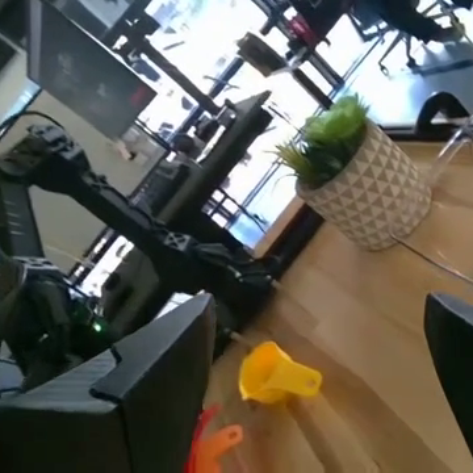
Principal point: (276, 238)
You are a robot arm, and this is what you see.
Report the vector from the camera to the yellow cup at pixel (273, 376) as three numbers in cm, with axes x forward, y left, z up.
(48.9, 1.1, -16.1)
